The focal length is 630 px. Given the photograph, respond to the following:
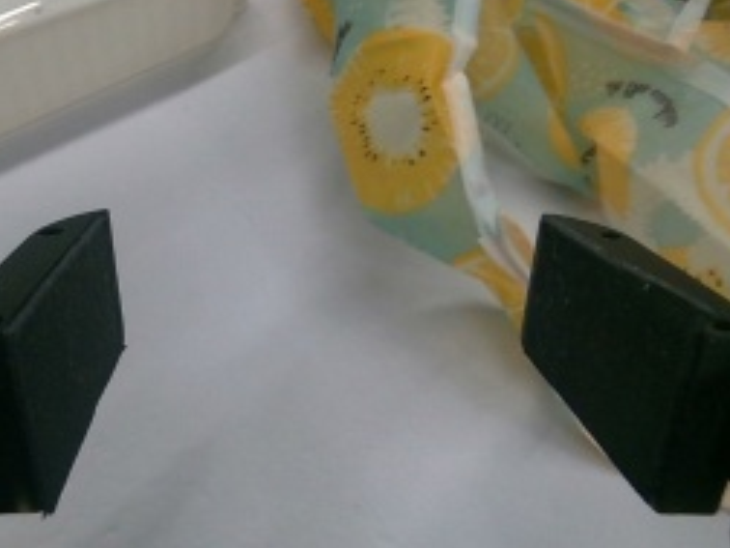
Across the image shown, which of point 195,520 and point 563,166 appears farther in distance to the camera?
point 563,166

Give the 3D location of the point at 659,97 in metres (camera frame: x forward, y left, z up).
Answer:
(0.190, -0.082, 0.050)

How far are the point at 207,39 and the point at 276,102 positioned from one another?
0.036 meters

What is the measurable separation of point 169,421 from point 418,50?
0.107 metres

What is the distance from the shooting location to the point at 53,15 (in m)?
0.165

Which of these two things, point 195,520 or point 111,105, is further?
point 111,105

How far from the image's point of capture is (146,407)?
0.151 m

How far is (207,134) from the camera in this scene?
20.4 cm

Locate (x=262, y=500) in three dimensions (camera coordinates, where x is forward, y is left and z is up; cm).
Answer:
(14.6, 2.4, -5.3)

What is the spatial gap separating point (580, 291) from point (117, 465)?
0.359ft

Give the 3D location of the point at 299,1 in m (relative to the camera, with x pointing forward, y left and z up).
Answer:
(0.252, 0.027, 0.110)

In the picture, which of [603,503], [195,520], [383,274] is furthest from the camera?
[383,274]

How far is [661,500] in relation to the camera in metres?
0.084

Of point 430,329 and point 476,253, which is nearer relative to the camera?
point 476,253

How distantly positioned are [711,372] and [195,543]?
0.110 meters

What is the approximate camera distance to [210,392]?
0.157 m

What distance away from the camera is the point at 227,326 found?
0.169 meters

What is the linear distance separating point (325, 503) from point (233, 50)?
0.163 meters

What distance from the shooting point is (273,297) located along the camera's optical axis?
6.95 inches

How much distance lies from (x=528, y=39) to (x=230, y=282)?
0.117 metres

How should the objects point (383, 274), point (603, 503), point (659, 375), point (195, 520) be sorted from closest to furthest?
point (659, 375) < point (195, 520) < point (603, 503) < point (383, 274)

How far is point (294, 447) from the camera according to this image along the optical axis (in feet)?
0.508

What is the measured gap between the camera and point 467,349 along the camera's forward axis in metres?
0.182
